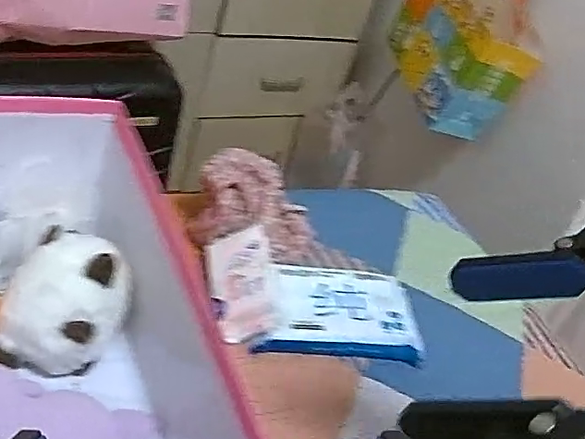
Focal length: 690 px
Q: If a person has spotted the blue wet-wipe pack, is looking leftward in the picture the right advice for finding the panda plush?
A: Yes
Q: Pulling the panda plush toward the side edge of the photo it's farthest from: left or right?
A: Right
